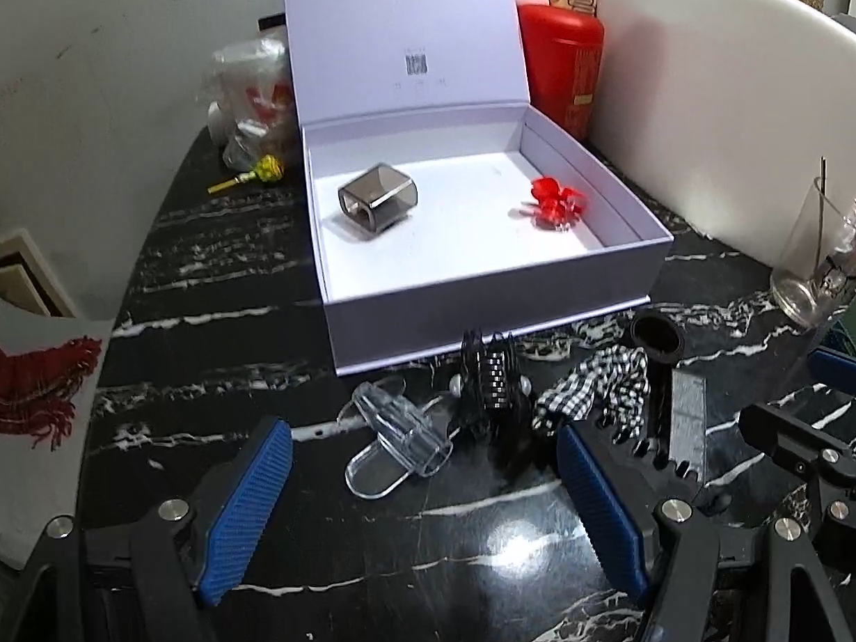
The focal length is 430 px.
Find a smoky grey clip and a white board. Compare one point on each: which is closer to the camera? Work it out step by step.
Smoky grey clip: pixel (376, 197), depth ≈ 30.4 cm
White board: pixel (734, 117), depth ≈ 26.6 cm
Compare the depths: 26.6 < 30.4
Answer: white board
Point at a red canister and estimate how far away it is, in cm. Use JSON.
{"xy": [562, 62], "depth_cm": 35.6}
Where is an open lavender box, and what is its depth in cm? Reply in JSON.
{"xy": [493, 310], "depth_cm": 24.4}
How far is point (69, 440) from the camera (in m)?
0.48
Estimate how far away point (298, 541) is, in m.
0.18
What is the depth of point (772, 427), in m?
0.12
